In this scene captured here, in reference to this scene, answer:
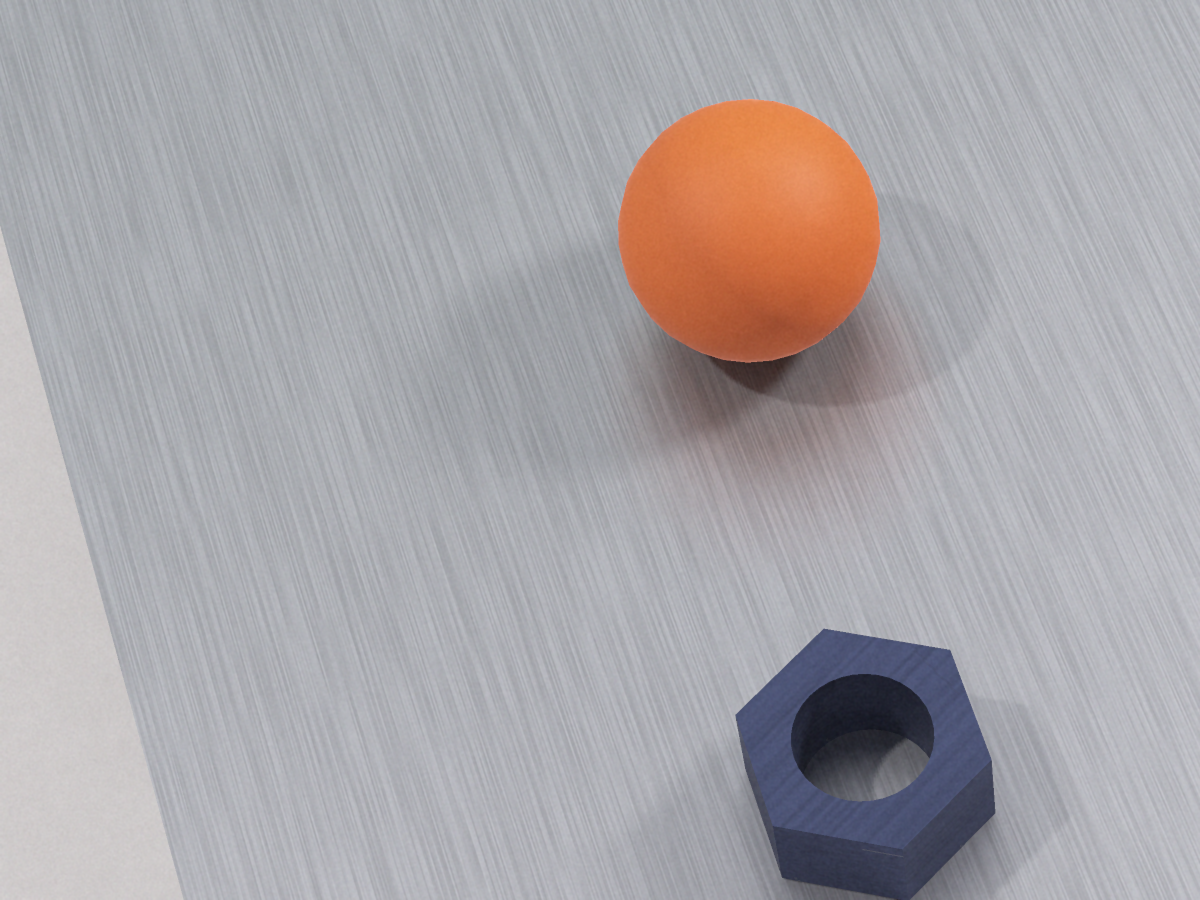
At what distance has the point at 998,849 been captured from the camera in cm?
56.8

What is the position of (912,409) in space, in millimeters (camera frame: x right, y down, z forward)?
(48, -6, 609)

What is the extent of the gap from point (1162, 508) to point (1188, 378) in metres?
0.023

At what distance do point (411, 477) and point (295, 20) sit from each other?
9.3 centimetres

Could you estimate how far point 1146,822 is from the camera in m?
0.568

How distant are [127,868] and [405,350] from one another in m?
0.231

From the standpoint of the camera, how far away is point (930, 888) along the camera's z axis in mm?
566

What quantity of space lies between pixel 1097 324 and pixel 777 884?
106mm

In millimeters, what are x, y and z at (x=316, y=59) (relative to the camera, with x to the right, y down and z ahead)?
(-47, -65, 658)

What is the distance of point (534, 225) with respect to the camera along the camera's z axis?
2.084 feet

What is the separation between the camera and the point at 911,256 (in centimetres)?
62.4

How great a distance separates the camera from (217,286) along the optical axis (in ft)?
2.087

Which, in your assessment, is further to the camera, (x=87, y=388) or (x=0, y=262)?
(x=0, y=262)

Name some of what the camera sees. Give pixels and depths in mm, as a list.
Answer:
- ball (749,230): 586 mm

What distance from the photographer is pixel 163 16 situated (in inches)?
26.25

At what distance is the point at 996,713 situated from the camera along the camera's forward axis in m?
0.580

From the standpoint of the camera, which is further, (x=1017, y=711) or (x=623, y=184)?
(x=623, y=184)
